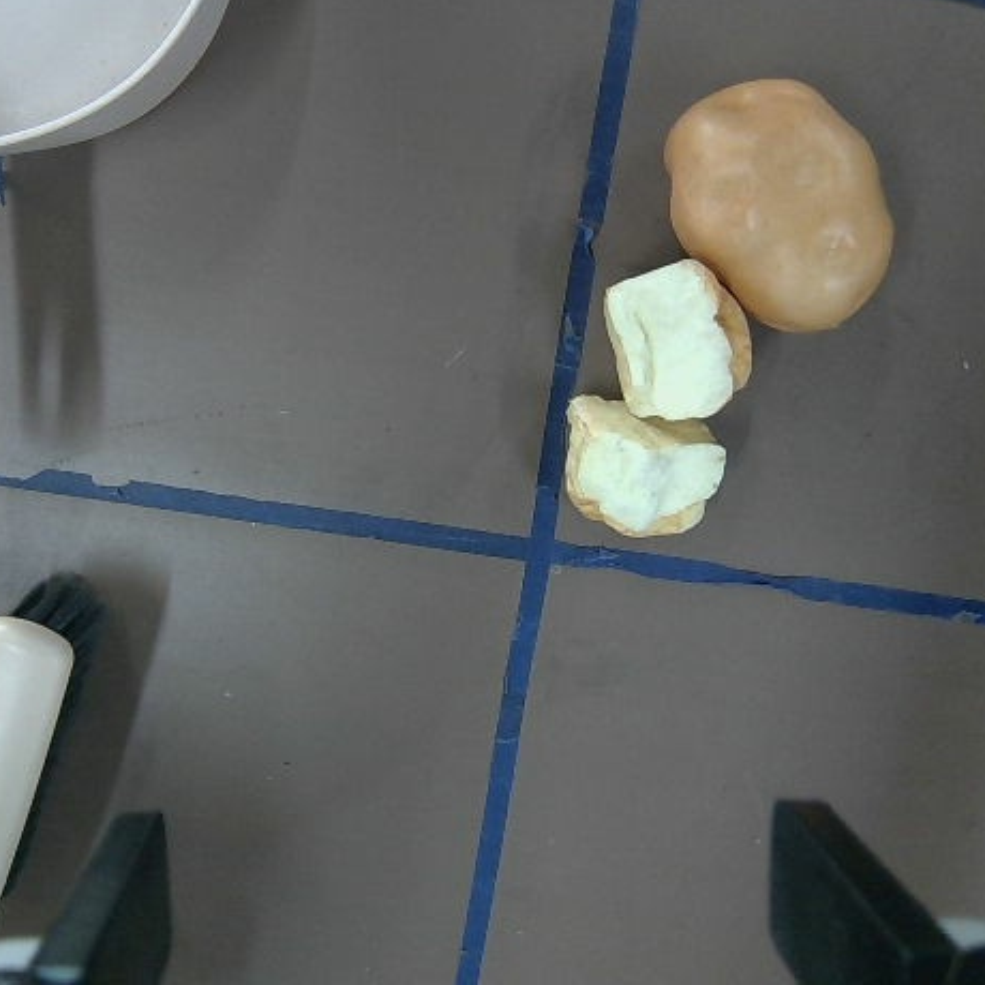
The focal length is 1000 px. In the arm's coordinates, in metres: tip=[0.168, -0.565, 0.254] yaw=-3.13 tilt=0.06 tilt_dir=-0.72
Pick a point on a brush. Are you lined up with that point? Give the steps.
Brush: at (28, 658)
Where the gripper would land: (444, 563)
Offset right in the image ~ -0.168 m
Offset up in the image ~ -0.031 m
Image right, in the arm's axes = (cos(yaw), sin(yaw)) = (cos(-3.13), sin(-3.13)) = (-1.000, -0.012)
Image up, in the arm's axes = (-sin(yaw), cos(yaw)) = (0.012, -1.000)
Move = offset right * image right + offset up * image up = -0.168 * (-1.000, -0.012) + (-0.031) * (0.012, -1.000) = (0.168, 0.033) m
Goal = tip + move = (0.168, -0.565) + (0.168, 0.033) = (0.336, -0.532) m
Distance to move = sqrt(0.168**2 + 0.033**2) = 0.171 m
Lined up (within 0.02 m)? 0.171 >= 0.02, so no
